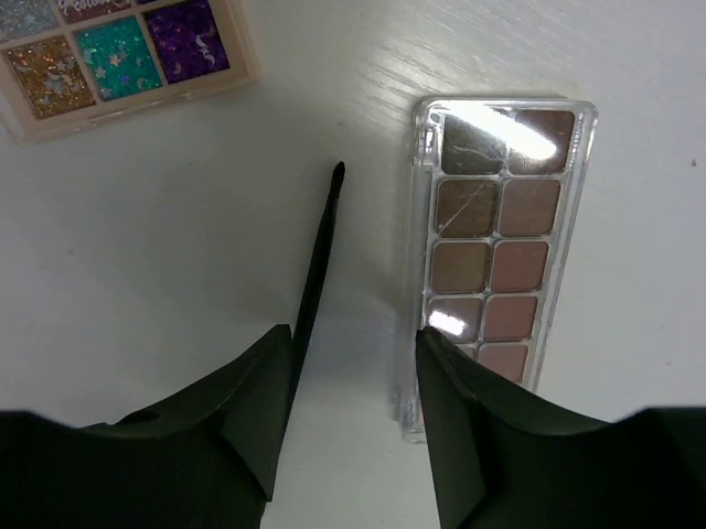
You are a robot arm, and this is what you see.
How far is the spot at pixel (156, 422) located from the black pencil near (318, 248)? [cm] 8.4 centimeters
Assess if the spot at pixel (156, 422) is at a larger distance from the camera than the spot at pixel (82, 355). no
Which is nearest the camera out of the spot at pixel (79, 385) and the spot at pixel (459, 130)? The spot at pixel (459, 130) is closest.
For this image, determine the depth of the brown palette near (496, 243). [cm] I'd estimate 14.6 centimeters.
please estimate depth for the black pencil near (318, 248)
[cm] The depth is 14.4 centimeters.
Next, the distance between the brown palette near (496, 243) and the spot at pixel (82, 355). [cm] Just about 15.4 centimeters.
How far away does the spot at pixel (626, 218) sit from the point where this was shot? [cm] Estimated at 14.9 centimeters.
Could you work out the distance between the spot at pixel (626, 218) and the spot at pixel (266, 302)? [cm] approx 12.9 centimeters
